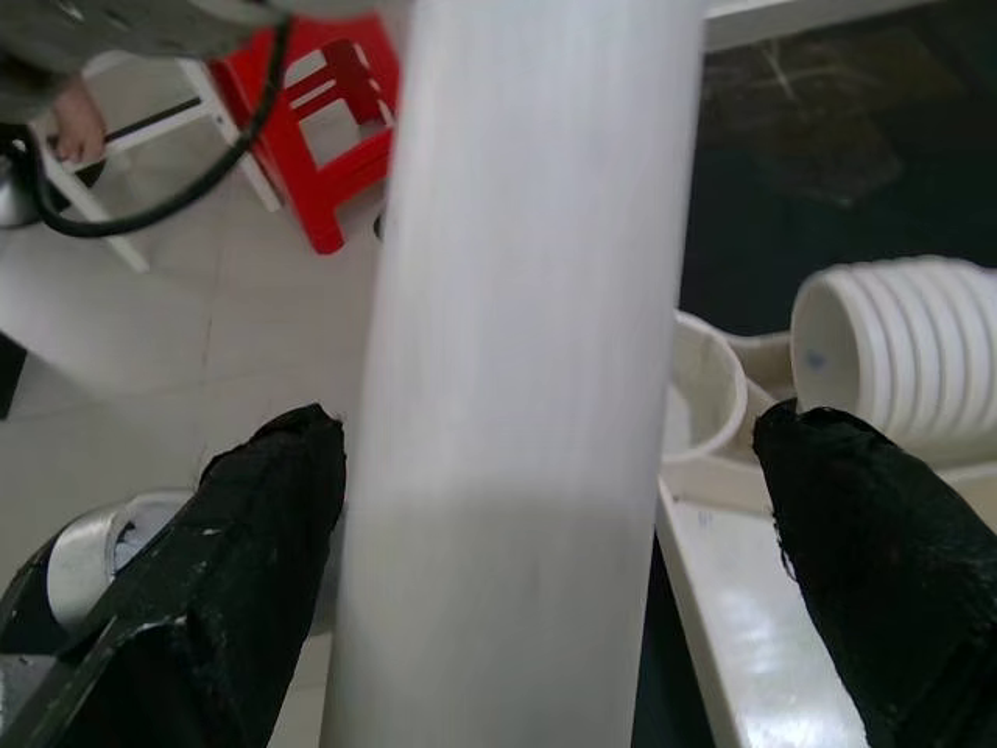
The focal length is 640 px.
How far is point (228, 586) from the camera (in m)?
0.066
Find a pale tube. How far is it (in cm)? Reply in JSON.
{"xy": [503, 468], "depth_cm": 7.6}
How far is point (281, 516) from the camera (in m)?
0.079
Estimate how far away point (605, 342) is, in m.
0.079
